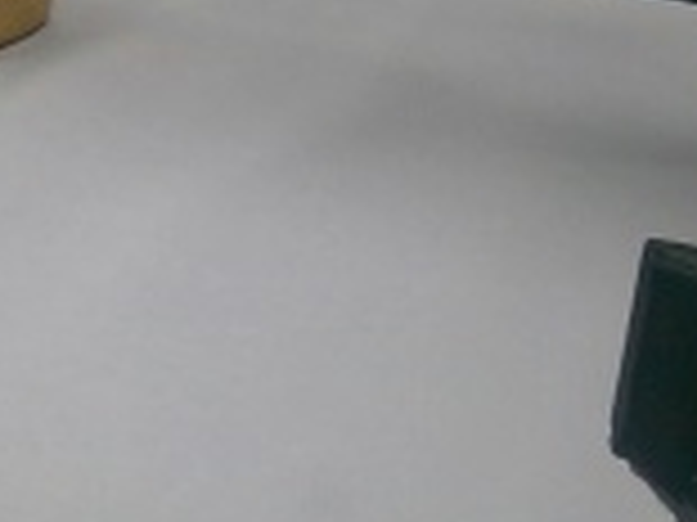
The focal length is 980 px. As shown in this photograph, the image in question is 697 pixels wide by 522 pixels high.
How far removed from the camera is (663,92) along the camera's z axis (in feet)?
1.541

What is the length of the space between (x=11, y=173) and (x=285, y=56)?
15.7 centimetres

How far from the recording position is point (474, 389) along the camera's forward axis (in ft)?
0.903

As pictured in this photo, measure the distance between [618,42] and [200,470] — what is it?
0.360 meters

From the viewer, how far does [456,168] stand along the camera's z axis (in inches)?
14.77

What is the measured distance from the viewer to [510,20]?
1.692 feet

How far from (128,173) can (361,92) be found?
0.123 meters

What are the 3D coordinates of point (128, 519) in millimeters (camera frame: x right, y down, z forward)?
(-49, 57, 213)

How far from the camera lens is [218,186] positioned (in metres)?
0.335

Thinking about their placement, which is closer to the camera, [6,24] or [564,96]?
[6,24]

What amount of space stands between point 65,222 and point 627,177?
21.4 cm

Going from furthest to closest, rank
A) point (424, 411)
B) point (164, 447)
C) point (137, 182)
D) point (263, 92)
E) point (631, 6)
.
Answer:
1. point (631, 6)
2. point (263, 92)
3. point (137, 182)
4. point (424, 411)
5. point (164, 447)

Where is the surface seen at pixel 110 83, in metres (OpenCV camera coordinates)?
(-0.096, -0.072, 0.384)

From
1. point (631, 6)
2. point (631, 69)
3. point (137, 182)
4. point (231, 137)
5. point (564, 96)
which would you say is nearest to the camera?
point (137, 182)

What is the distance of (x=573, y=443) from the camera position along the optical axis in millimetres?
266

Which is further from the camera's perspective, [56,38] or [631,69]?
[631,69]

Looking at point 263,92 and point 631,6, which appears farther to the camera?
point 631,6

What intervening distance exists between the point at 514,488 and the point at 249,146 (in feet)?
0.548

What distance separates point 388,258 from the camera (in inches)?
12.54

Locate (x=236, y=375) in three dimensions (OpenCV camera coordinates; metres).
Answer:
(-0.030, 0.030, 0.259)

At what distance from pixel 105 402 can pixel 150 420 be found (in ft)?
0.041

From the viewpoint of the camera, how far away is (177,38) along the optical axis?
43.0cm

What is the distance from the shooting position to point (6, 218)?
11.65 inches
